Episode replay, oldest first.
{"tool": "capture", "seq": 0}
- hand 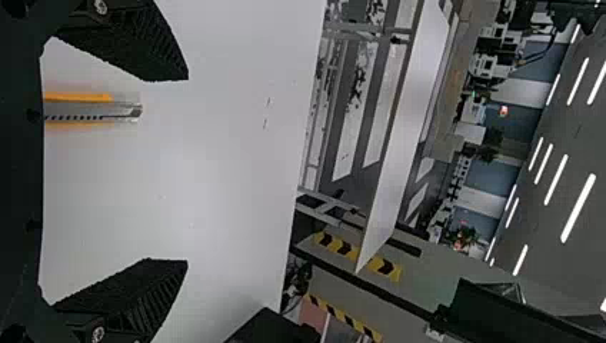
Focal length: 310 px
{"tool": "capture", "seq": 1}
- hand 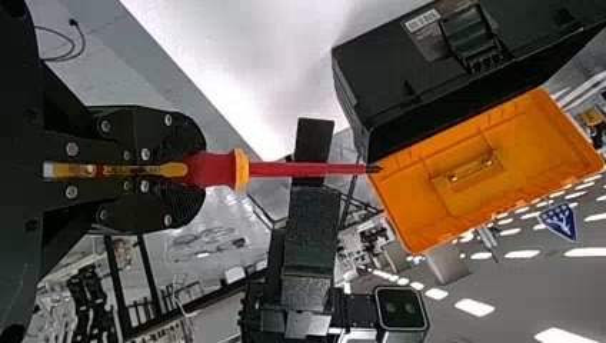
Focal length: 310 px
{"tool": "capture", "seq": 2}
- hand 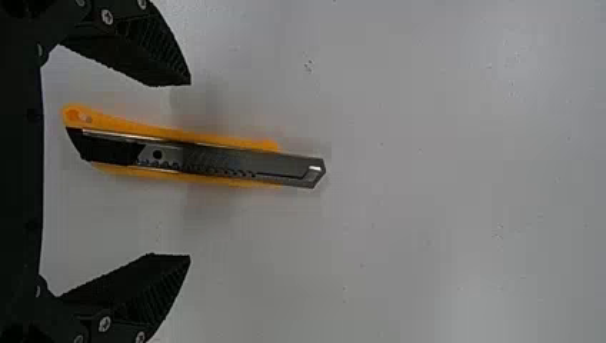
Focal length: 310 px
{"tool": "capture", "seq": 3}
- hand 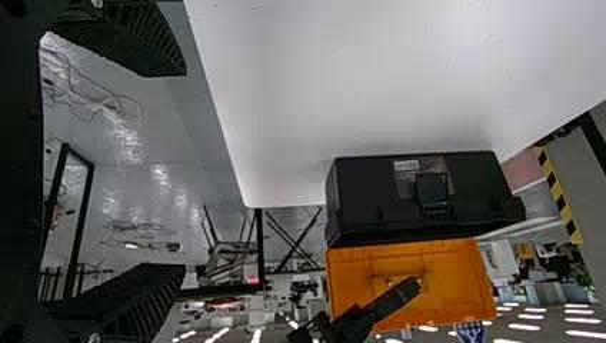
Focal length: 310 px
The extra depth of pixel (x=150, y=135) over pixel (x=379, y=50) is 1.52 m.
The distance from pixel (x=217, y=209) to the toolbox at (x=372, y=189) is 3.03 m.
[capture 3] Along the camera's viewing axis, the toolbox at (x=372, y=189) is 0.57 m out.
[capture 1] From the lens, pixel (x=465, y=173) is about 0.58 m away.
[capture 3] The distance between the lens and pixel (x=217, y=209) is 3.38 m.
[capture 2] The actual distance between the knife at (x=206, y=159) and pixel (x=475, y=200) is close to 0.18 m.
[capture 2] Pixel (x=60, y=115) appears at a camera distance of 0.19 m.
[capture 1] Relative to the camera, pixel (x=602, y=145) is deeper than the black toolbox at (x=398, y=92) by 6.24 m.
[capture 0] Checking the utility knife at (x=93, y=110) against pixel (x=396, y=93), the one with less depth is the utility knife at (x=93, y=110).
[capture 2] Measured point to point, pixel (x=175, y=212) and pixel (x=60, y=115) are 0.09 m apart.
